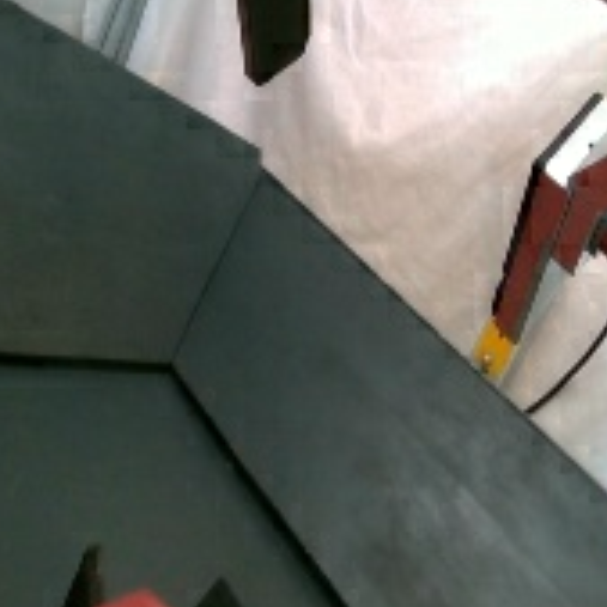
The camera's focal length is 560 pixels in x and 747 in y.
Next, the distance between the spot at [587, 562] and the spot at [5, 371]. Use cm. 43.8cm.
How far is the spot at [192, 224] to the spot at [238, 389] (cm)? 14.1cm.
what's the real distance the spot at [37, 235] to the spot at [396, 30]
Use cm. 45.3cm.
